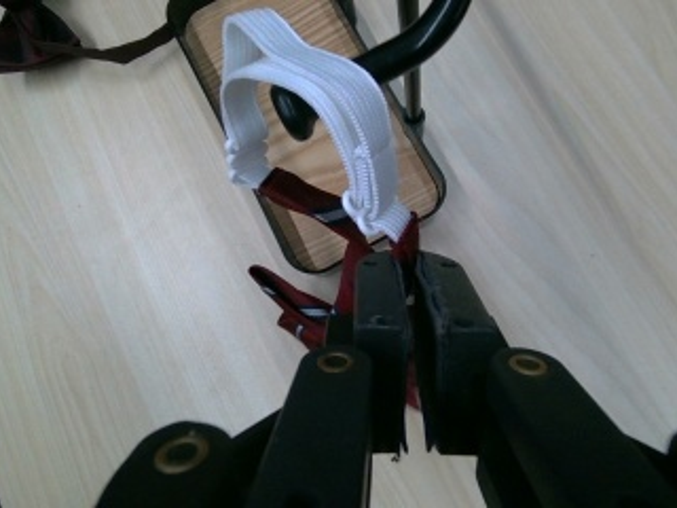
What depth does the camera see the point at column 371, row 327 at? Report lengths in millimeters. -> Approximately 75 mm.
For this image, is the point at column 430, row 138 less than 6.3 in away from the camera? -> no
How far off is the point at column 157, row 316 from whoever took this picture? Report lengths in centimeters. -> It's about 29.2 cm away.
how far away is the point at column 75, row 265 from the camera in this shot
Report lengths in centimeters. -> Its depth is about 30.4 cm.
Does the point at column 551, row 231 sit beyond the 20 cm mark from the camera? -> yes
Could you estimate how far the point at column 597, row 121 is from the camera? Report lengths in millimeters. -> Estimated at 276 mm.
